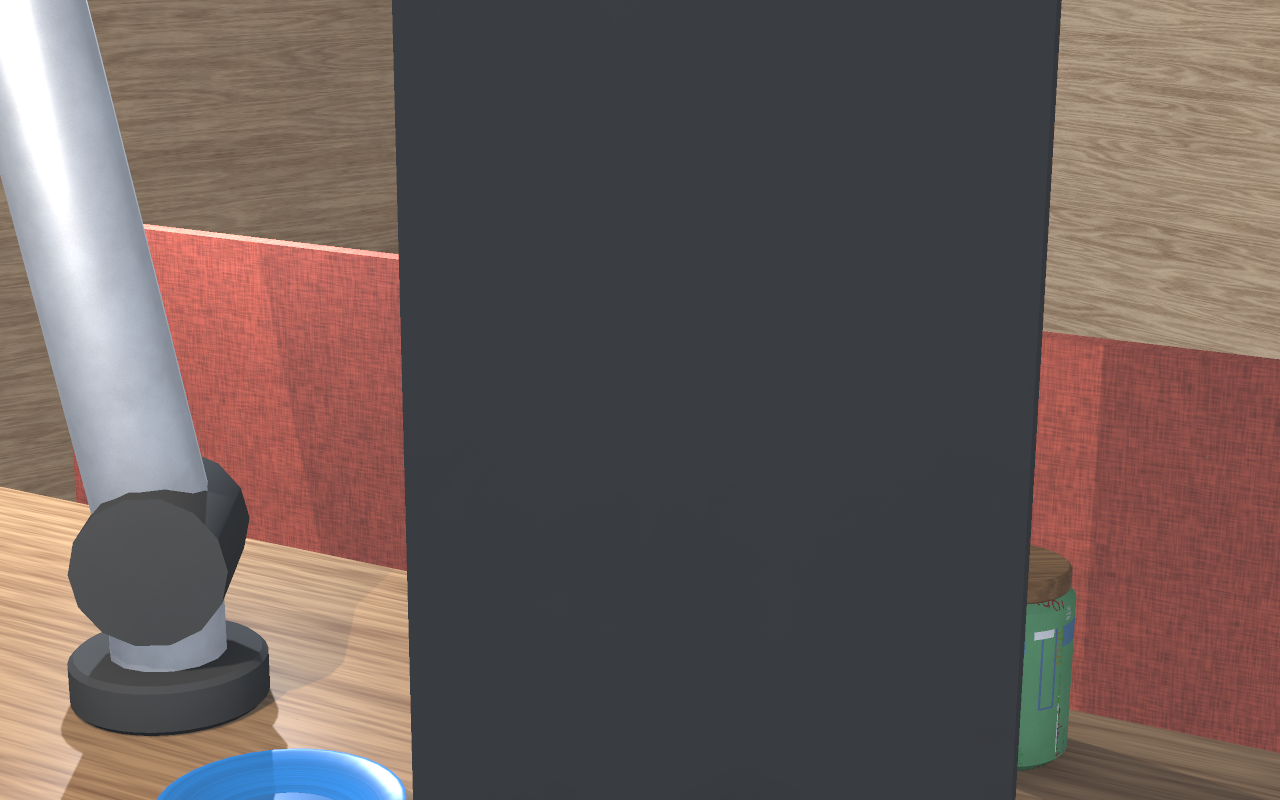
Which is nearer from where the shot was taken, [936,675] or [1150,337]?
[936,675]

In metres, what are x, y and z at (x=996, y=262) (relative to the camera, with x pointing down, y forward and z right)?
(-0.060, 0.882, 0.154)

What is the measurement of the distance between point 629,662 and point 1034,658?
42.2 cm

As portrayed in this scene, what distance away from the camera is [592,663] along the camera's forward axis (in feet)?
3.065

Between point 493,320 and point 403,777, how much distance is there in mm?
483

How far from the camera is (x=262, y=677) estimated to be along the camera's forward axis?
1.385 metres

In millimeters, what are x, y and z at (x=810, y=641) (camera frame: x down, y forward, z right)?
(110, 929, 78)

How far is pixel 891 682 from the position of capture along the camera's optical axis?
934 millimetres

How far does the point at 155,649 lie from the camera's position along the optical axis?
4.434 ft

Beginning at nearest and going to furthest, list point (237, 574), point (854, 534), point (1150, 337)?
point (854, 534), point (237, 574), point (1150, 337)

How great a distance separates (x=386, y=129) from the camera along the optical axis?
4.248m

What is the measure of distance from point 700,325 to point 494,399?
0.319 ft

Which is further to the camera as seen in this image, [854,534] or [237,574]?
[237,574]

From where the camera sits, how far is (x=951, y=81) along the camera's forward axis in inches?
33.94

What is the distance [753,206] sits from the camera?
878mm

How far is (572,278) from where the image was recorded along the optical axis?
88.8cm

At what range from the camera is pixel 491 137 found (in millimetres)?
872

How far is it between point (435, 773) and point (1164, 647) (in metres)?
0.780

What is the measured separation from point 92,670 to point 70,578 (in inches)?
3.00

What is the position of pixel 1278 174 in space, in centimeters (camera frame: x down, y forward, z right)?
(-44.6, 402.3, 126.2)

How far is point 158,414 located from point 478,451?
1.563 feet

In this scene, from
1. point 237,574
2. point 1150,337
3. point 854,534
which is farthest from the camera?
point 1150,337

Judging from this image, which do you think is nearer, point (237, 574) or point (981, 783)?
point (981, 783)
